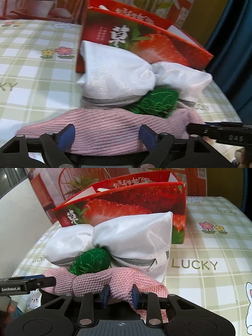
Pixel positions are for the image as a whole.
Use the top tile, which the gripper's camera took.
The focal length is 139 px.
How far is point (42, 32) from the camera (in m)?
0.338
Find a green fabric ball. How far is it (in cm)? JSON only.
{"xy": [157, 104], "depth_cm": 18.9}
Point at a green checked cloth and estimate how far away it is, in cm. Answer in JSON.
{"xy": [7, 72], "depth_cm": 20.1}
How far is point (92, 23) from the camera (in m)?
0.191
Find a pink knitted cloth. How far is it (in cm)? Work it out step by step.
Location: (109, 128)
Opposite edges: (109, 108), (110, 155)
Size in the image = sqrt((110 - 109)^2 + (155 - 108)^2) = 47 px
Actual size ≈ 5.1 cm
Distance = focal length * actual size / size in the image = 139 * 5.1 / 47 = 15.1 cm
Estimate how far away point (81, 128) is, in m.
0.136
